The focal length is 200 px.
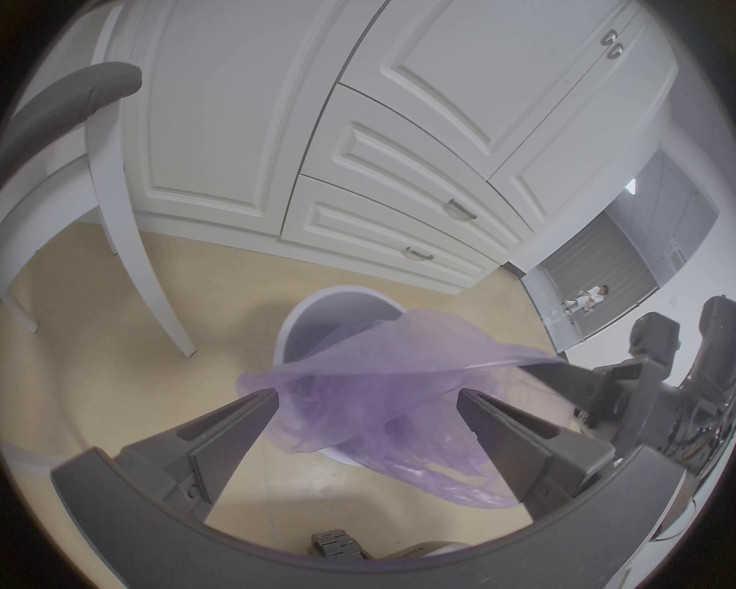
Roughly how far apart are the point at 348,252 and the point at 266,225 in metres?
0.23

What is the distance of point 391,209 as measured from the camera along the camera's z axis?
45.9cm

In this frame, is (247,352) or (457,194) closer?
(247,352)

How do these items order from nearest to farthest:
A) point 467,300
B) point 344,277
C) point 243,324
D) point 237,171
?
point 237,171, point 243,324, point 344,277, point 467,300

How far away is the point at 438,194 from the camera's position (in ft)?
1.42

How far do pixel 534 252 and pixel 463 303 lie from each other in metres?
1.46

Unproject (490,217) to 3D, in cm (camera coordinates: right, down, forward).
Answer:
(36.2, -23.0, 50.7)

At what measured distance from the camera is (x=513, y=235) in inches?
22.84

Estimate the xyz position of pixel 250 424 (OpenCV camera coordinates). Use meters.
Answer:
(-0.047, 0.052, 0.065)

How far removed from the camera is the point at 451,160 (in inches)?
14.12

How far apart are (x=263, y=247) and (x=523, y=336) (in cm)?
158.3

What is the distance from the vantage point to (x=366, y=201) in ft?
1.42

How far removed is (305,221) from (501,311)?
1.28m

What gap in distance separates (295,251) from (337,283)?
158 mm

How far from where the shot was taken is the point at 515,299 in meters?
1.47

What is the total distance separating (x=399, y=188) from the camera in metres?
0.41

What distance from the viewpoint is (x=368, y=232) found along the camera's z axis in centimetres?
51.2

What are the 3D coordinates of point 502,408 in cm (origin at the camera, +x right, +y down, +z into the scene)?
(5.4, 4.5, 6.3)

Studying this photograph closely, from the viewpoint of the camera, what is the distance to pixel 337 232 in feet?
1.64

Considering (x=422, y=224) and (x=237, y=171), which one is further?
(x=422, y=224)

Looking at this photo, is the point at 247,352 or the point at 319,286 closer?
the point at 247,352

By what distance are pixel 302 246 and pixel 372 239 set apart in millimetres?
192

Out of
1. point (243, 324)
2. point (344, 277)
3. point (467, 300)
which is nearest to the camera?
point (243, 324)
